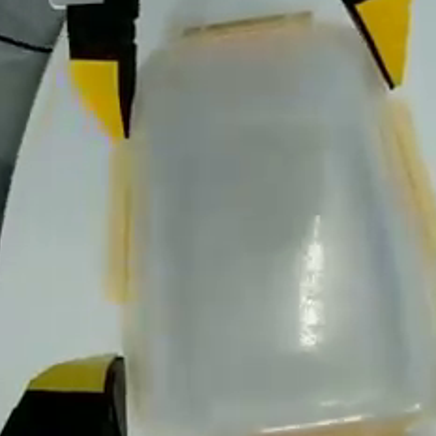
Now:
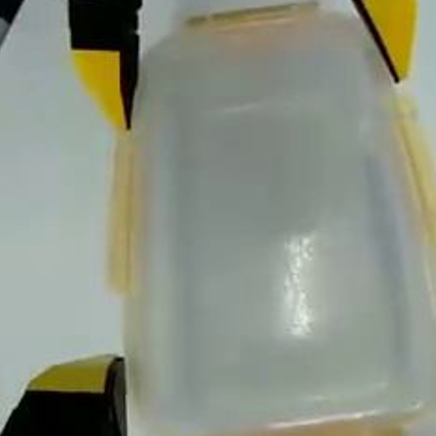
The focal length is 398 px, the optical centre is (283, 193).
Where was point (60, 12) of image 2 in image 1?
out of view
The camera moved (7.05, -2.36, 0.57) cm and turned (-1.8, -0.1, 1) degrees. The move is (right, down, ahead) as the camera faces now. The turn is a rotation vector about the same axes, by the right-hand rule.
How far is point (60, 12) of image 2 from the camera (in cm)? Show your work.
Match in image 1: out of view, so can't triangulate
Depth ≈ 30.0 cm
